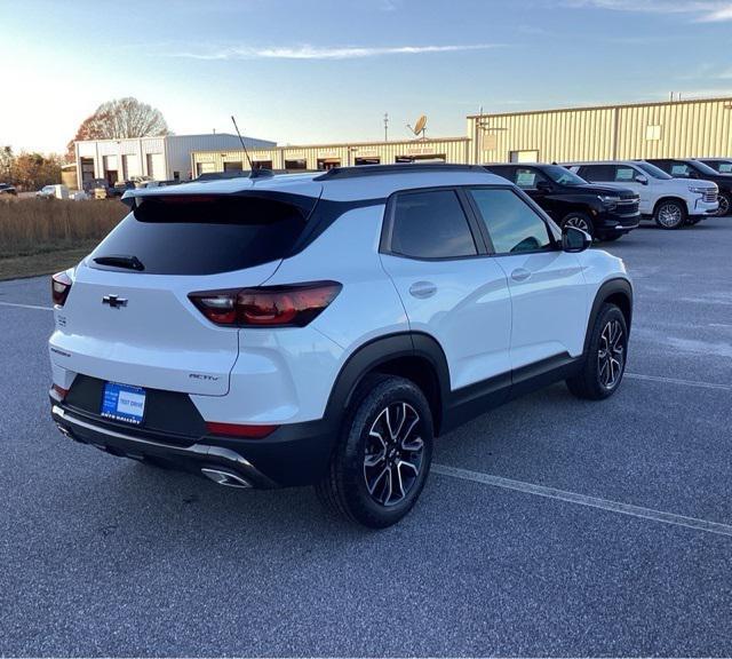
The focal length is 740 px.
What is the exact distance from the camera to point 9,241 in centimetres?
1744

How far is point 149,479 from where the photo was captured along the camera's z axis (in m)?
4.34

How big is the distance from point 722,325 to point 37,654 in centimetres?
775

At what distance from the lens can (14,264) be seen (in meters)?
15.1

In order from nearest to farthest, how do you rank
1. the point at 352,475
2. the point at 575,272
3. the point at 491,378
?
the point at 352,475 < the point at 491,378 < the point at 575,272

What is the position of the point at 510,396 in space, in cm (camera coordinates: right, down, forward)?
(89, 41, 454)

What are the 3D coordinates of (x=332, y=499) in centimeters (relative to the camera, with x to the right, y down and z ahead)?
(-16, 81, 354)

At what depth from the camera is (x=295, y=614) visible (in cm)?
299

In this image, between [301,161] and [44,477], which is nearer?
[44,477]

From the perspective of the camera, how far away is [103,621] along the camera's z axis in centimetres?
295

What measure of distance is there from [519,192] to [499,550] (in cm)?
250

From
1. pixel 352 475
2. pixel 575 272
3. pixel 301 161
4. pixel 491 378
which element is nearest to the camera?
pixel 352 475

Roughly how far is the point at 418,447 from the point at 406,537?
0.46 m

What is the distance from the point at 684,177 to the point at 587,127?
14894 millimetres

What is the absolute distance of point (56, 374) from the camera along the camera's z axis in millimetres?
3848

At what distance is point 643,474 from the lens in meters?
4.29

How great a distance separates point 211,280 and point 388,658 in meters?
1.67

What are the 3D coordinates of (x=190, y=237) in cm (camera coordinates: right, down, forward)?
(-82, -43, 346)

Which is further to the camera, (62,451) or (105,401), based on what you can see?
(62,451)

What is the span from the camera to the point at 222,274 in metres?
3.20

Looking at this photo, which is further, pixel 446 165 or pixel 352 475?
pixel 446 165

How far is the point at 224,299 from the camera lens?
3129 millimetres

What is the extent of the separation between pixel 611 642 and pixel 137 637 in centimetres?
180
